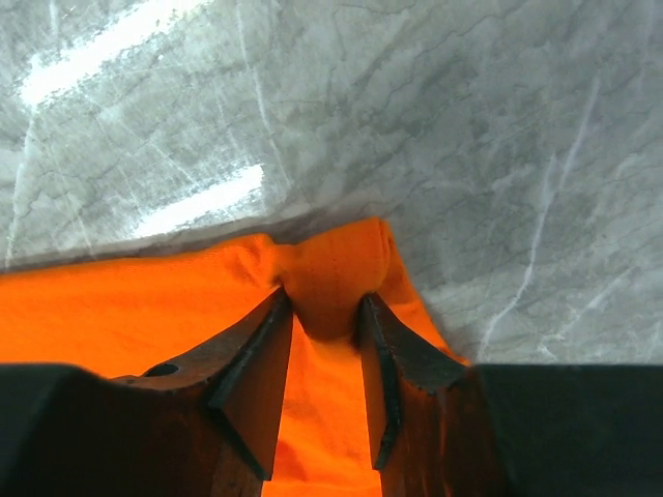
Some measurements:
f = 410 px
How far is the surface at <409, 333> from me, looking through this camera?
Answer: roughly 99 millimeters
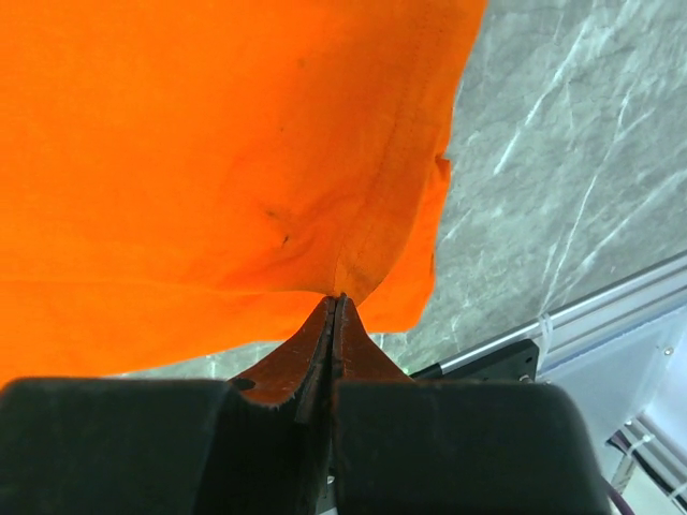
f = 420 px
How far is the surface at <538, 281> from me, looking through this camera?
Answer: roughly 297 millimeters
